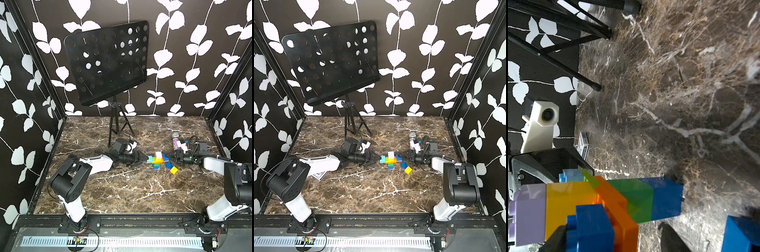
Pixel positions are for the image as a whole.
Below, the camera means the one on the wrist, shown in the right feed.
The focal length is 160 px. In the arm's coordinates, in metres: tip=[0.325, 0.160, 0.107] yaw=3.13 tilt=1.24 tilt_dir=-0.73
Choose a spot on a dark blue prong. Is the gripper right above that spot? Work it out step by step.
Dark blue prong: pixel (591, 236)
Where the gripper would land: (716, 217)
Gap right in the picture ≈ 0.011 m (measured parallel to the ground, though from here the point appears left of the landing spot)
Gap up in the picture ≈ 0.003 m
Picture right, in the arm's axes = (cos(yaw), sin(yaw)) = (cos(3.13), sin(3.13)) = (-1.000, 0.012)
Picture up, in the arm's axes = (-sin(yaw), cos(yaw)) = (-0.012, -1.000)
Move = gap right * picture right + gap up * picture up = 0.011 * (-1.000, 0.012) + 0.003 * (-0.012, -1.000) = (-0.011, -0.003) m
New position = tip + move = (0.325, 0.160) + (-0.011, -0.003) = (0.314, 0.157) m
Length of the move = sqrt((-0.011)^2 + (-0.003)^2) = 0.011 m
Lined up (within 0.02 m)? 0.011 < 0.02, so yes
